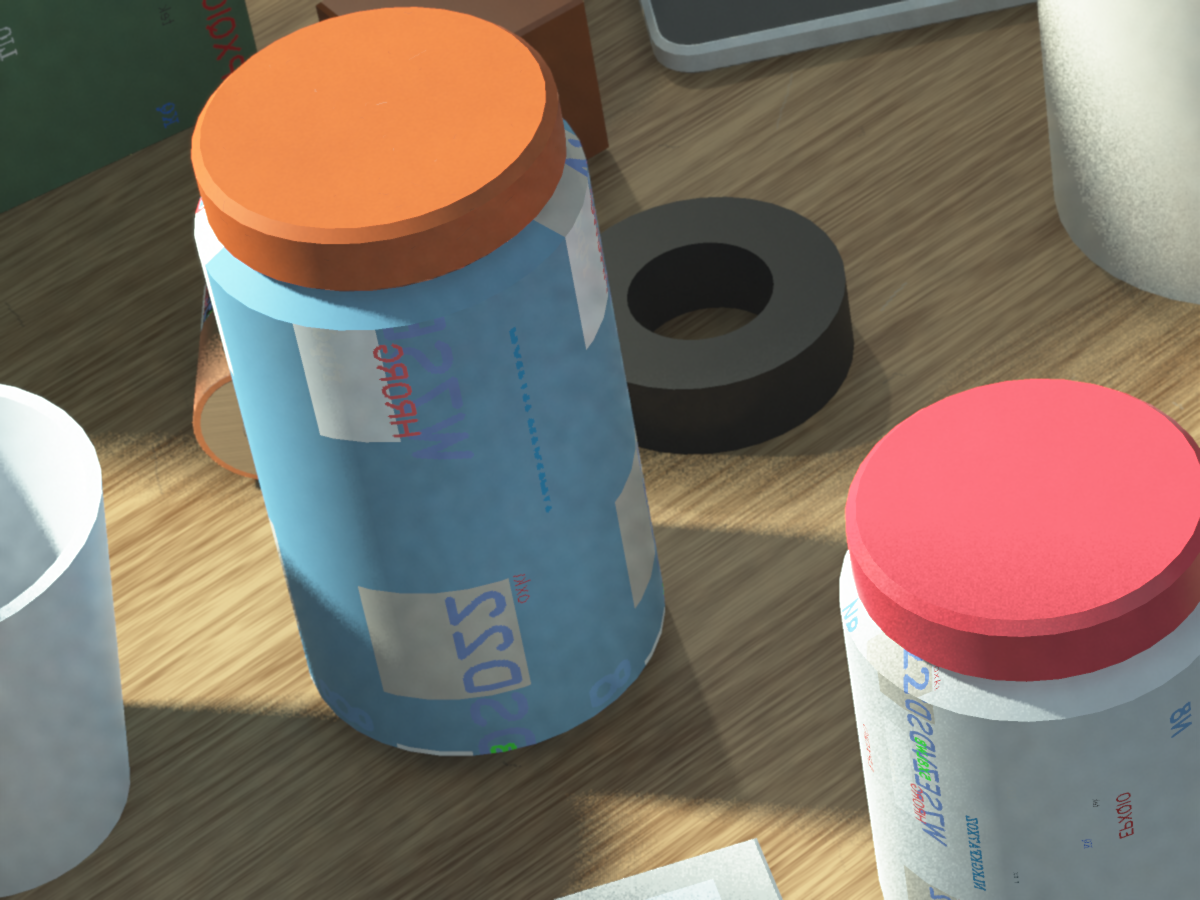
[request] Given 44 cm, is the spot at 862,725 nearer the camera than that? (yes/no)
[reply] No
[request] Given the spot at 1042,614 and the spot at 1170,292, return the one farther from the camera.
[reply] The spot at 1170,292
[request] Which is closer: the spot at 728,873, the spot at 1048,58?
[reply] The spot at 728,873
[request] Tell me the distance from the camera to the jar @ 1029,647.
[reply] 73.2 cm
[request] How far is the spot at 545,74 from where the picture was taken?
[reply] 79.6 cm
[request] Please verify whether the lens is less than 100 cm from the spot at 317,257. (yes/no)
[reply] Yes
